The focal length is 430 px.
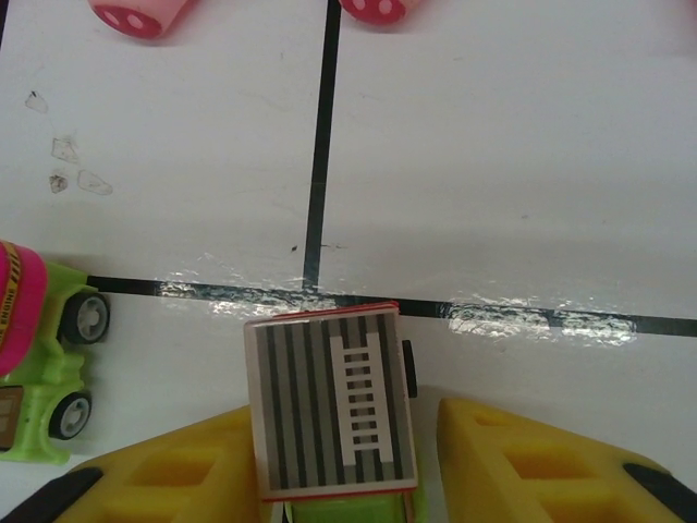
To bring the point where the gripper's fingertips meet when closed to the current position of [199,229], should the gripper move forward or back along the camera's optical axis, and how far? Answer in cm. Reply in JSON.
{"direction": "forward", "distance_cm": 2.0}

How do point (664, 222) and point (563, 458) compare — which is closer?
point (563, 458)

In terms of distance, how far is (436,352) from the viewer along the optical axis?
0.103m

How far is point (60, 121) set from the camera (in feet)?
0.396

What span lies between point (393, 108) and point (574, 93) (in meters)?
0.045

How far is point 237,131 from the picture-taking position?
11.5cm

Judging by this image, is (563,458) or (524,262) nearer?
(563,458)

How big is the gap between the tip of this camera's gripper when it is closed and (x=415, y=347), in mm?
23

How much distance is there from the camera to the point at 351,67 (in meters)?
0.114

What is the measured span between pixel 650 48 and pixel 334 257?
0.095m

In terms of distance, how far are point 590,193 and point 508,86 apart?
3.4cm

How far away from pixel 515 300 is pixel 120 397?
102 millimetres

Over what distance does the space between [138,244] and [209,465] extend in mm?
68

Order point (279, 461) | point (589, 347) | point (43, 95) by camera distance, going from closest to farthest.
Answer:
1. point (279, 461)
2. point (589, 347)
3. point (43, 95)

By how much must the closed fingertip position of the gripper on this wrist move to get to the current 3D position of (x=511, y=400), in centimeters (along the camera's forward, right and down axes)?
(0.7, 3.6, -0.3)

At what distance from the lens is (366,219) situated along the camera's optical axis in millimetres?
109

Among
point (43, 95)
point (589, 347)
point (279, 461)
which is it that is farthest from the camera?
point (43, 95)

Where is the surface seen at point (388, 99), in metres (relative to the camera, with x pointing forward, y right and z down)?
(0.112, 0.010, -0.043)

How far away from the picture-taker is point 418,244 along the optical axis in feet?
0.351

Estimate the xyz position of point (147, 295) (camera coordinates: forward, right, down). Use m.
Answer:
(0.112, -0.053, 0.008)

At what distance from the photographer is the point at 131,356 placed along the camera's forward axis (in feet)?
0.363

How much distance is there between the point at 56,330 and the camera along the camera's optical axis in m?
0.098

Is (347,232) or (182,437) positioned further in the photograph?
(347,232)

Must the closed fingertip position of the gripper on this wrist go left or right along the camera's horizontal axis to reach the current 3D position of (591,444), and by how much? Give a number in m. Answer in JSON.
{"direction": "right", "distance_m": 0.037}

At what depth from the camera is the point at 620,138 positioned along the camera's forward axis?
10.5 cm

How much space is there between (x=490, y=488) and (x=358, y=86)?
0.316ft

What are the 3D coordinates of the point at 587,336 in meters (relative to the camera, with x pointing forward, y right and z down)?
(0.100, 0.056, 0.016)
